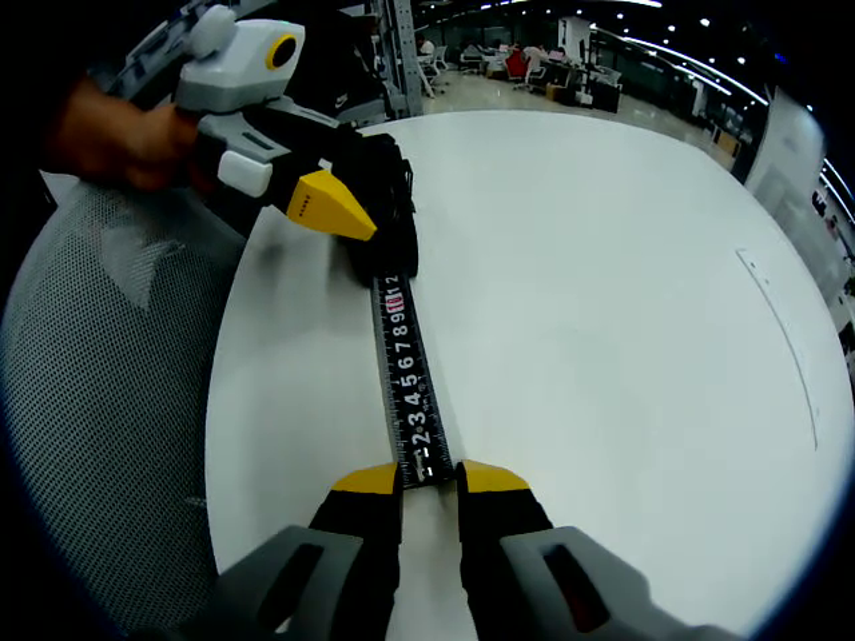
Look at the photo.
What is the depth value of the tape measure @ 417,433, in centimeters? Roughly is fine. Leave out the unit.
12
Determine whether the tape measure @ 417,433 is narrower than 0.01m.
no
